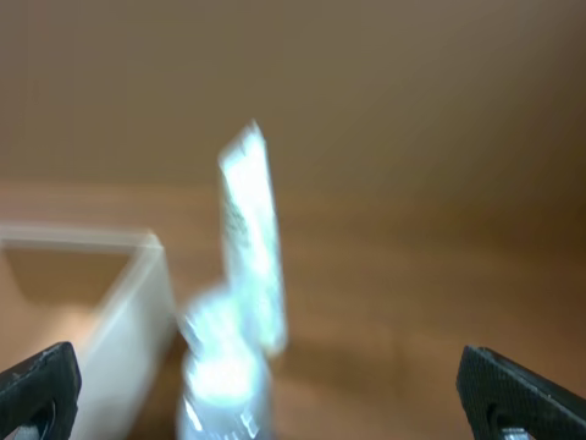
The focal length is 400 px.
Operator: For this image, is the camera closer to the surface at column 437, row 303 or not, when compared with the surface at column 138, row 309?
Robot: nope
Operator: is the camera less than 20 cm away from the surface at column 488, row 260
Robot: nope
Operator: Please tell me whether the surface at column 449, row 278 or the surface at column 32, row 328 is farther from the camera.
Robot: the surface at column 449, row 278
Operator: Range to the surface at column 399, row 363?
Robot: 37.6 cm
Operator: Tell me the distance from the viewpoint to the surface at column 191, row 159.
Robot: 66.6 cm
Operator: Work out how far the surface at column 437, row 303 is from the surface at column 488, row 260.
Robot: 11.7 cm
